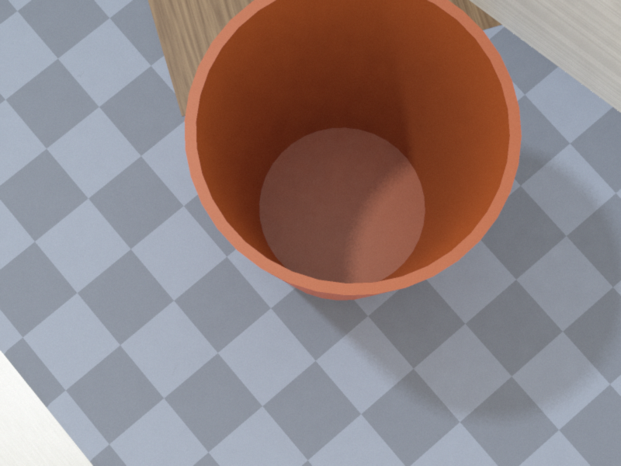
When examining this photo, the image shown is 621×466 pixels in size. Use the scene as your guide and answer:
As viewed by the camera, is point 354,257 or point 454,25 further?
point 354,257

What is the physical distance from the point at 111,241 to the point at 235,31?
11.4cm

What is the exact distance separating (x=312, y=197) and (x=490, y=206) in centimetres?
10.6

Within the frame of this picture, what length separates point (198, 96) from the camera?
322 mm

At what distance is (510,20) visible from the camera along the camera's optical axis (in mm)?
421

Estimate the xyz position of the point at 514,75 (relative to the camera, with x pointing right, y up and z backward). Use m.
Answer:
(0.070, 0.054, -0.425)

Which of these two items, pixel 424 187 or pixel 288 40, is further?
pixel 424 187

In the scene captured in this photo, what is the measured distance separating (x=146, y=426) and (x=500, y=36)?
178 millimetres

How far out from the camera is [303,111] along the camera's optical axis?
15.67 inches

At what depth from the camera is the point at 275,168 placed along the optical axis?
1.358 feet

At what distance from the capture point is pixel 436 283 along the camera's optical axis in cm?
41.0

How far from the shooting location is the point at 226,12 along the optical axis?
0.429 meters

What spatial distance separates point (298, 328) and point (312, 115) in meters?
0.070

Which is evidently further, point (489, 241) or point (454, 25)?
point (489, 241)

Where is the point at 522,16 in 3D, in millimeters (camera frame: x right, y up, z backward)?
(71, 72, -412)

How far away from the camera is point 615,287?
41.0cm

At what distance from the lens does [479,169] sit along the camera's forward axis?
347mm

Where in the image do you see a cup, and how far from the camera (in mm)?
(352, 140), 416 mm
